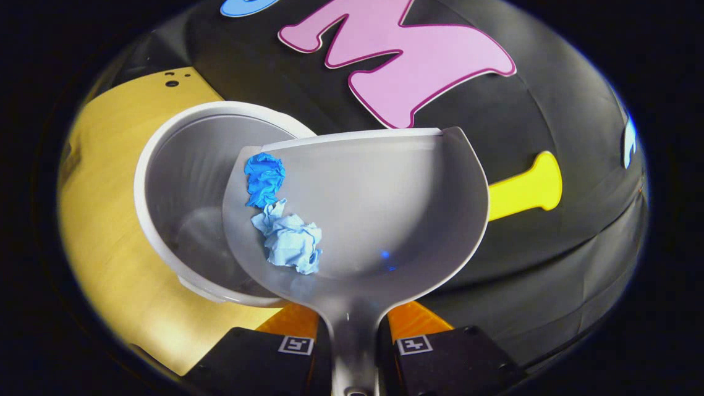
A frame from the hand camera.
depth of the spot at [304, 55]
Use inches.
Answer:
About 10.6 inches.
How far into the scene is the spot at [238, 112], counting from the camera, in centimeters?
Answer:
About 16.9 centimeters.
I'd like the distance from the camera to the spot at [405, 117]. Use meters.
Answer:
About 0.306 meters.
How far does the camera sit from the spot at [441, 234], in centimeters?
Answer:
About 13.1 centimeters.
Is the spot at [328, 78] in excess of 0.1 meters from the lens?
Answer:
Yes.
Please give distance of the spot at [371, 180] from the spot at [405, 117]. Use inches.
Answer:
About 8.7 inches.
